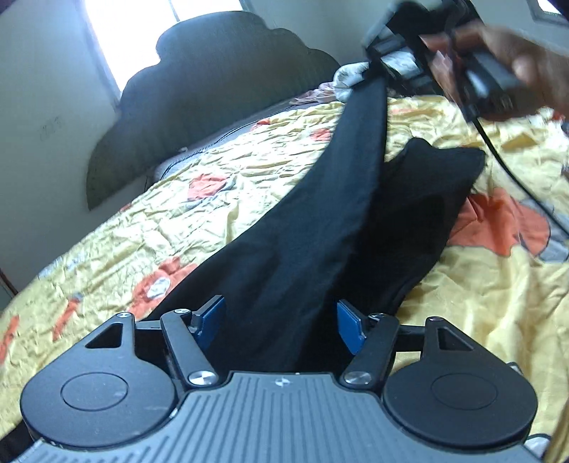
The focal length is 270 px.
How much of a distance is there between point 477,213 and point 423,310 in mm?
118

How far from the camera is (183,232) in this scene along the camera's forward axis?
1.208ft

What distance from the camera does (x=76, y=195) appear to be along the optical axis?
43.28 inches

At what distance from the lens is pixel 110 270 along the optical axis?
0.361 m

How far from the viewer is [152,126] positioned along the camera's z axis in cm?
123.1

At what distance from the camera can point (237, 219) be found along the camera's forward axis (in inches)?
13.41

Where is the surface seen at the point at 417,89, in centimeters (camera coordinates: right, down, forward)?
(13.8, -15.1, 21.3)

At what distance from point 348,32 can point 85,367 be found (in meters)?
2.389

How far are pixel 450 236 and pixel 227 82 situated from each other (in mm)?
1590

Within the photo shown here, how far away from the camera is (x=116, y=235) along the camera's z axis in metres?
0.489

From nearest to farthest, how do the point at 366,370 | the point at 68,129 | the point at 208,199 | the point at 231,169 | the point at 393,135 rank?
the point at 366,370 → the point at 393,135 → the point at 208,199 → the point at 231,169 → the point at 68,129

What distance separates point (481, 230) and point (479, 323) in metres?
0.093

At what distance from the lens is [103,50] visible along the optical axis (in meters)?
0.955

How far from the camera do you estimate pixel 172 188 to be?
600mm

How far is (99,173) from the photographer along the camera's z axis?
1137mm

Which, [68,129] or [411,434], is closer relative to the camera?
[411,434]

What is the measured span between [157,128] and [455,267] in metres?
1.489

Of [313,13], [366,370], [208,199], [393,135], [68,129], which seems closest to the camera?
[366,370]

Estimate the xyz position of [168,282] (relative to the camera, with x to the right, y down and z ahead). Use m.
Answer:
(-0.128, 0.050, 0.277)

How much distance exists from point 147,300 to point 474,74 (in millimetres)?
371

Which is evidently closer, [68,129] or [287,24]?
[68,129]

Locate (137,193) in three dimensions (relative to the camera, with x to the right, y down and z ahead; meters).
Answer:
(-0.801, -0.249, 1.299)
